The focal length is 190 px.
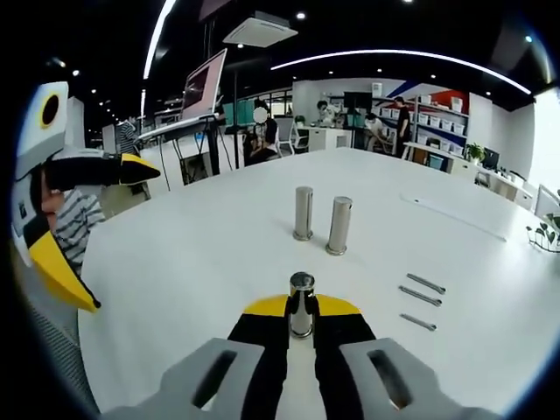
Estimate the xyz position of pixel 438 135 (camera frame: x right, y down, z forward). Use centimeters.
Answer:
(374.2, -200.8, 326.1)

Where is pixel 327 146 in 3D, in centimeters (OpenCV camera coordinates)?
(68.3, -127.9, 329.8)

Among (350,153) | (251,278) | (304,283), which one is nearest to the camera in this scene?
(304,283)

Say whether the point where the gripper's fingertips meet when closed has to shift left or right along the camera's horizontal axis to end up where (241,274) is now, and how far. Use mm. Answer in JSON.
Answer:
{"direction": "left", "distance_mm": 54}

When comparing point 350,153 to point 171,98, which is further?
point 171,98

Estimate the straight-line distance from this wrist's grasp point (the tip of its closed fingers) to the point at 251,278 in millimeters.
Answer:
63

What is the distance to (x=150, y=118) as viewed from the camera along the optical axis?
3.265 metres

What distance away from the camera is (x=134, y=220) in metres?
0.261

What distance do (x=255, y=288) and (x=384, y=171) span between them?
1.873 ft

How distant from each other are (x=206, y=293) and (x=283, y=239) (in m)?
0.115

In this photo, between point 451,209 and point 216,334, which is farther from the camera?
point 451,209

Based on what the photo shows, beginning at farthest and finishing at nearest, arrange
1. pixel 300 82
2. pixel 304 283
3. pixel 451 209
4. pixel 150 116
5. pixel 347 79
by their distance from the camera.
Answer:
1. pixel 300 82
2. pixel 347 79
3. pixel 150 116
4. pixel 451 209
5. pixel 304 283

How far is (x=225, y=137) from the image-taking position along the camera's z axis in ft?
5.993

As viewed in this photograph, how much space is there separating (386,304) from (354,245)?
9.1 cm

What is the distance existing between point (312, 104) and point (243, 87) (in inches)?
184.16

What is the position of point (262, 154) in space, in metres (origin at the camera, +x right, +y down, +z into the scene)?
(-0.377, -0.787, 2.334)

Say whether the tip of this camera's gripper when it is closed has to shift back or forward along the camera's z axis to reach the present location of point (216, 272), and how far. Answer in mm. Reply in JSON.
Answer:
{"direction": "forward", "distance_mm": 50}

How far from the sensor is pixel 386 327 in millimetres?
117

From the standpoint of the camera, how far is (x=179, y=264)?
0.588 ft

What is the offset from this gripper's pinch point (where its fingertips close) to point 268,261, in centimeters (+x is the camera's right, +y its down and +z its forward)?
(-2.9, -1.1, 6.9)

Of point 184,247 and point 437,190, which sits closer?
point 184,247

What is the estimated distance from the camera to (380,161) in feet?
2.325

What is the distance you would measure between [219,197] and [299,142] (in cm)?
357.9

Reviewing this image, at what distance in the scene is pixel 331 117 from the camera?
423.1 cm

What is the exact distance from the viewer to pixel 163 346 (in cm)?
9.2

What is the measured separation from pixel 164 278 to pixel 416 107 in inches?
217.03

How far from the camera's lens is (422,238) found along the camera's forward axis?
225mm
